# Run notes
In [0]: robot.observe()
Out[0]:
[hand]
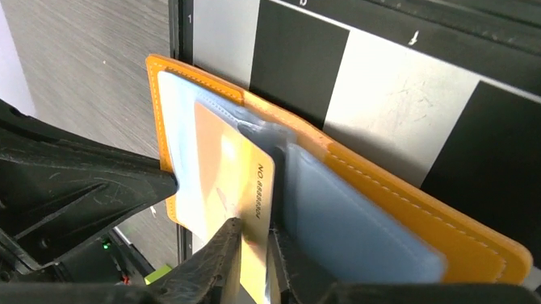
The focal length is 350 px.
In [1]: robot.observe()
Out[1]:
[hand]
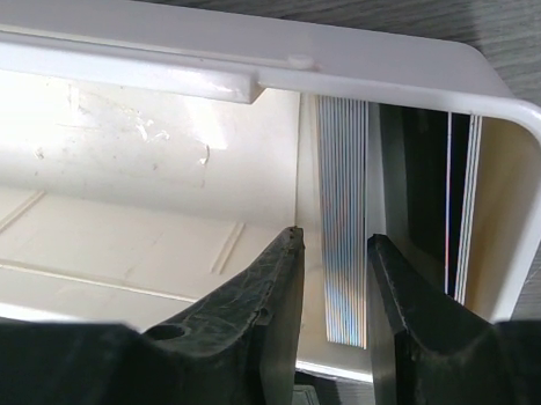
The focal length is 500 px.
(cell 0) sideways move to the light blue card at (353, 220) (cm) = right: 3
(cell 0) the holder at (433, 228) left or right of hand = right
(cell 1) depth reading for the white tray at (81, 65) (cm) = 11
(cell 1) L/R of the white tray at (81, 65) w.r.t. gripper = left
